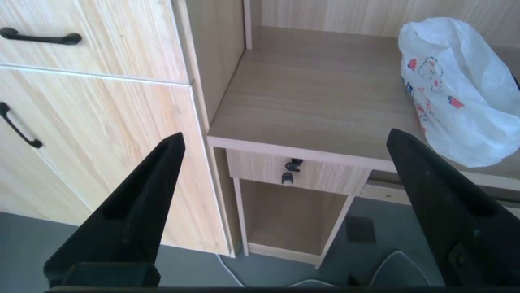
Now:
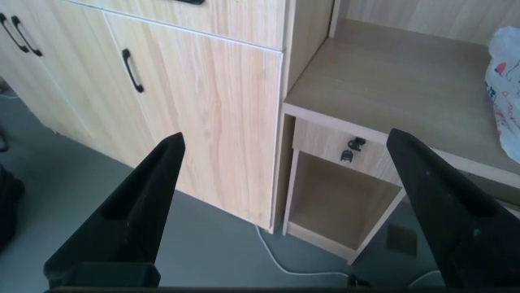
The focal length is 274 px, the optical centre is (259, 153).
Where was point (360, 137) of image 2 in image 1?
[296, 158]
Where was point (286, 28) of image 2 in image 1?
[188, 59]
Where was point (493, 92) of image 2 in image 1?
[411, 87]
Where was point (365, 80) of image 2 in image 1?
[290, 93]
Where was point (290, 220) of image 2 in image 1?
[249, 241]
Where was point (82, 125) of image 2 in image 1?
out of view
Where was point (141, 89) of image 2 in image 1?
[39, 144]
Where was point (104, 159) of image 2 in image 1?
[23, 218]
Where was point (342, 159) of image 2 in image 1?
[283, 181]
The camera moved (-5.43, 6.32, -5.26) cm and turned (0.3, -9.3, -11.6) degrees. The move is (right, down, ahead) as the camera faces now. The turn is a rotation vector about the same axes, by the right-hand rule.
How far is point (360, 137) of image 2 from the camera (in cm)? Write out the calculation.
Match in image 1: (296, 158)
Lens distortion: small
Corrected for the turn = (296, 158) rotated by (-0.3, 9.3, 11.6) degrees = (340, 172)
Parallax in y = 172 − 137 = 35 px
Pixels from centre = 172 − 153 = 19 px
Depth = (focal length × move down − pixels from centre × move ahead) ÷ parallax = (274 × 6.32 − 19 × (-5.26)) ÷ 35 = (1731.68 − (-99.94)) ÷ 35 = 1831.62 ÷ 35 = 52.3 cm
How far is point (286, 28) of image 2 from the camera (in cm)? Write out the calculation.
Match in image 1: (188, 59)
Lens distortion: small
Corrected for the turn = (188, 59) rotated by (-0.3, 9.3, 11.6) degrees = (253, 55)
Parallax in x = 253 − 286 = -33 px
Pixels from centre = 253 − 259 = -6 px
Depth = (focal length × move right − pixels from centre × move ahead) ÷ parallax = (274 × (-5.43) − (-6) × (-5.26)) ÷ (-33) = (-1487.82 − 31.56) ÷ (-33) = -1519.38 ÷ (-33) = 46.0 cm
